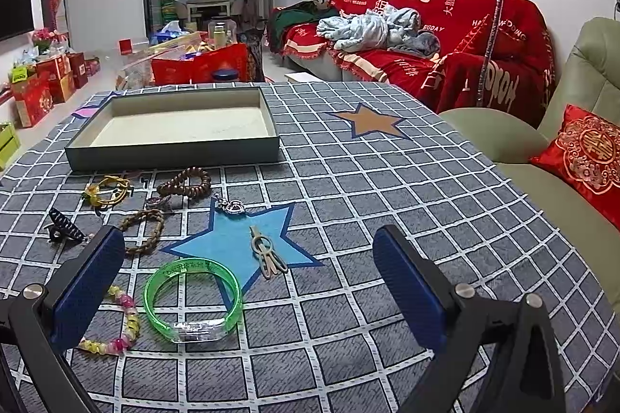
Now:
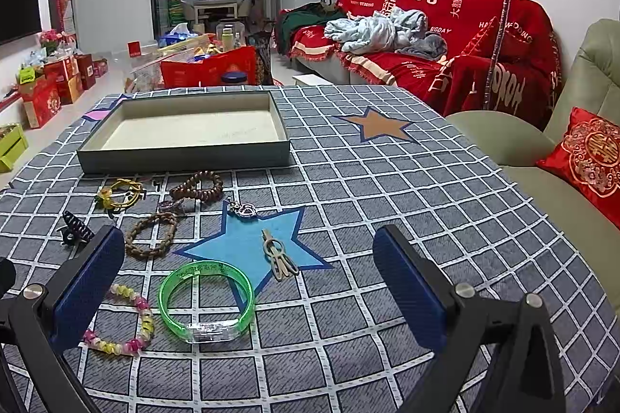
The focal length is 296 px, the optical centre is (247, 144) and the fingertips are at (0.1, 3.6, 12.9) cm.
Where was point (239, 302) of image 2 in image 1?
[226, 300]
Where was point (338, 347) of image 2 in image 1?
[328, 347]
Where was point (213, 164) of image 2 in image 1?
[202, 160]
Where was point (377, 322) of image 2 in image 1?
[369, 321]
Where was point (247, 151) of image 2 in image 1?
[236, 147]
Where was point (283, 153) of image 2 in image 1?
[273, 149]
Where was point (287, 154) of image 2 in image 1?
[277, 150]
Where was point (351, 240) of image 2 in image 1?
[341, 237]
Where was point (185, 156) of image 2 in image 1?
[173, 152]
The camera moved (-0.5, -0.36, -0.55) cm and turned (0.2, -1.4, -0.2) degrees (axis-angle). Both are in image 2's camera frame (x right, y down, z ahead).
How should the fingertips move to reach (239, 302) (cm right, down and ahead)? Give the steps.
Match in image 1: (226, 300)
Lens distortion: too large to triangulate
Depth ≈ 20.7 cm
Right of the camera ≈ -0.6 cm
Down from the camera ≈ 12.3 cm
Offset = (right, down, depth) − fingertips = (-0.6, 12.3, 20.7) − (0.1, 3.6, 12.9) = (-0.7, 8.7, 7.8) cm
Between the fingers? no
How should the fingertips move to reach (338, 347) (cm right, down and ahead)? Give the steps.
Match in image 1: (328, 347)
Lens distortion: too large to triangulate
Depth ≈ 16.4 cm
Right of the camera ≈ 6.4 cm
Down from the camera ≈ 14.2 cm
Offset = (right, down, depth) − fingertips = (6.4, 14.2, 16.4) − (0.1, 3.6, 12.9) = (6.3, 10.6, 3.5) cm
Between the fingers? no
